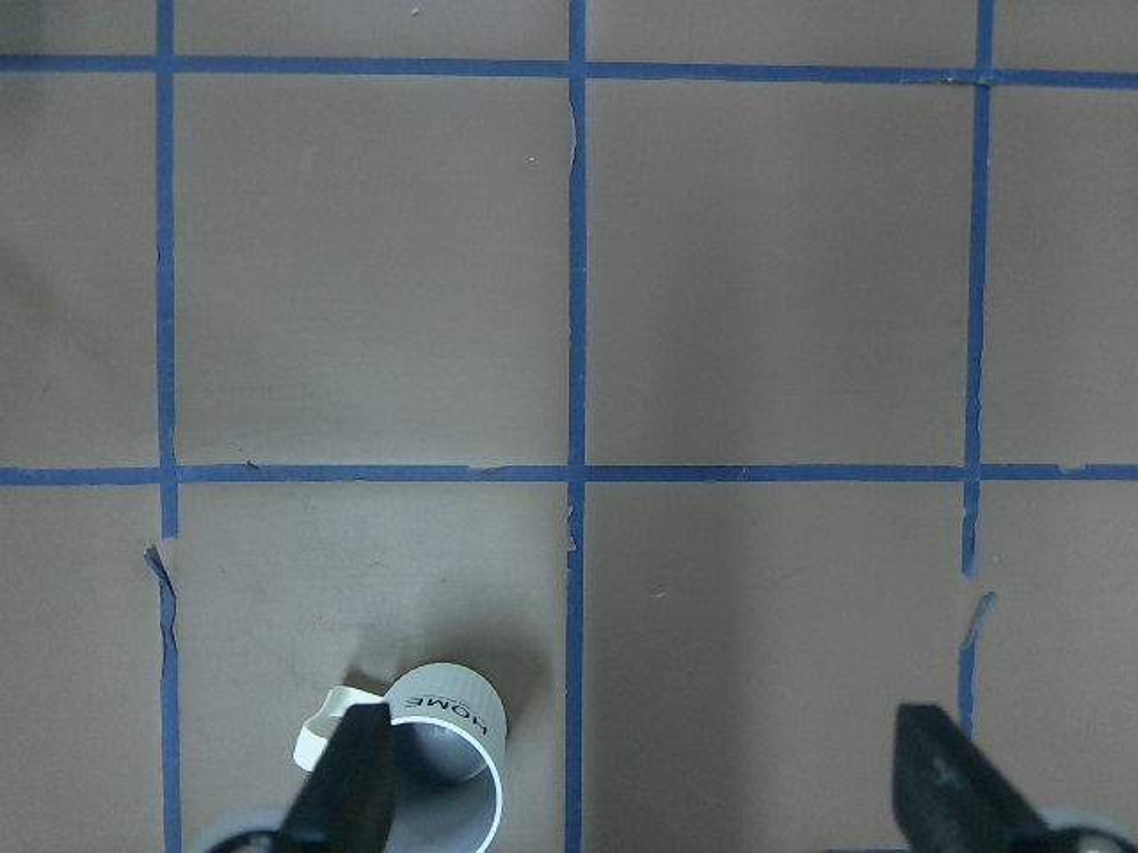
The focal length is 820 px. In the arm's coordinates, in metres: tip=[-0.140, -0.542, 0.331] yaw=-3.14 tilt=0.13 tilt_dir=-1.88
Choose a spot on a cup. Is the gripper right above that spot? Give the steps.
Cup: at (448, 715)
Going straight down, the gripper lands at: (577, 532)
Gap right in the image ~ -0.068 m
Gap up in the image ~ -0.082 m
Image right, in the arm's axes = (cos(yaw), sin(yaw)) = (cos(-3.14), sin(-3.14)) = (-1.000, -0.002)
Image up, in the arm's axes = (-sin(yaw), cos(yaw)) = (0.002, -1.000)
Move = gap right * image right + gap up * image up = -0.068 * (-1.000, -0.002) + (-0.082) * (0.002, -1.000) = (0.068, 0.082) m
Target = tip + move = (-0.140, -0.542) + (0.068, 0.082) = (-0.072, -0.460) m
Length of the move = sqrt(0.068**2 + 0.082**2) = 0.107 m
Lined up (within 0.02 m)? 0.107 >= 0.02, so no
